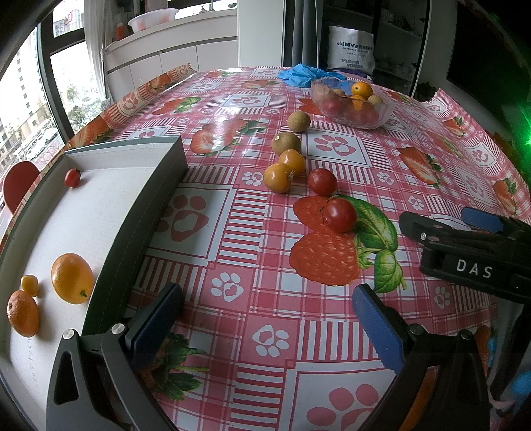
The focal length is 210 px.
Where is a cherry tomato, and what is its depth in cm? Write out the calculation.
Position in the image: (321, 180)
Endpoints: (307, 181), (337, 181)
Size in pixels = 337 - 307 = 30 px
Actual size ≈ 2.3 cm
Distance = focal length * actual size / size in pixels = 210 * 2.3 / 30 = 16.1 cm
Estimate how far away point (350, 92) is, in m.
0.271
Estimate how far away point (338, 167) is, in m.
0.183
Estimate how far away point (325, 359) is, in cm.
9.1
